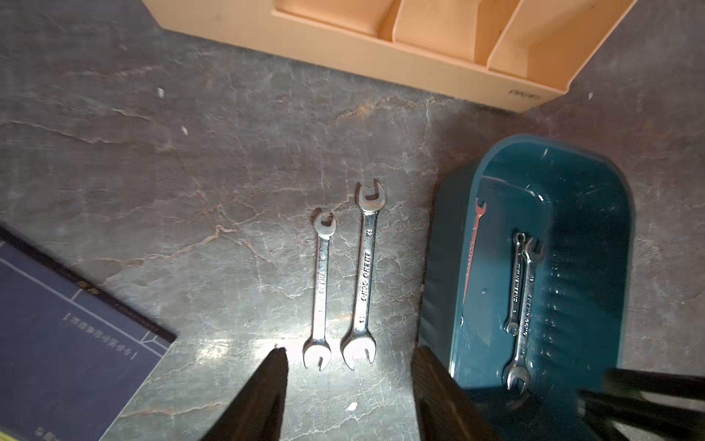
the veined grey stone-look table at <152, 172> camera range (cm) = 18.0
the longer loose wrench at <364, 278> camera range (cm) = 21.5
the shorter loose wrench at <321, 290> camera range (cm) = 20.7
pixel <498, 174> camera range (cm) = 24.4
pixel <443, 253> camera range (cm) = 19.5
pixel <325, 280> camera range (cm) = 20.8
